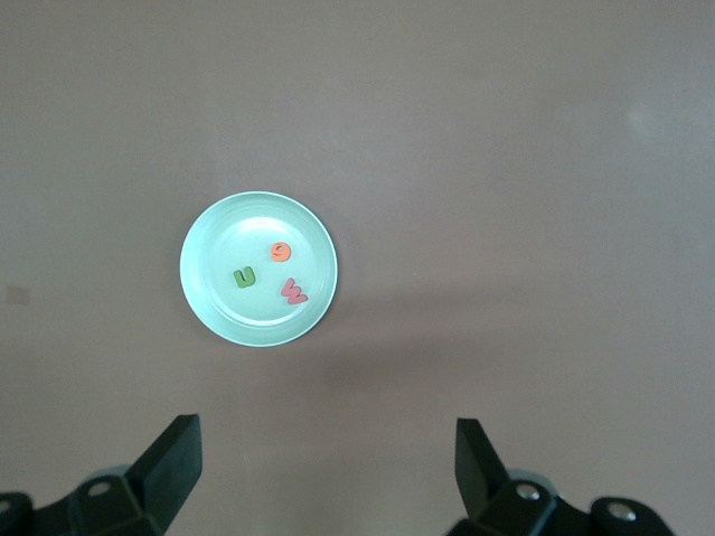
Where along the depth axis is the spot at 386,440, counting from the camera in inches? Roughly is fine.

Somewhere near 24 inches.

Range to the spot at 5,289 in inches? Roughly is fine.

I'd say 22 inches.

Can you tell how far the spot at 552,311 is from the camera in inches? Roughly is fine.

About 23 inches from the camera.

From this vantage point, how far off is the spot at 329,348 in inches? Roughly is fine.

Approximately 23 inches.

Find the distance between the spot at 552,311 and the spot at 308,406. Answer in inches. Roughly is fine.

The distance is about 14 inches.

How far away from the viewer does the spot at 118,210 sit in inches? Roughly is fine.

Close to 22 inches.

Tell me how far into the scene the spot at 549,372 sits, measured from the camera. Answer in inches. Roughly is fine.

I'd say 23 inches.

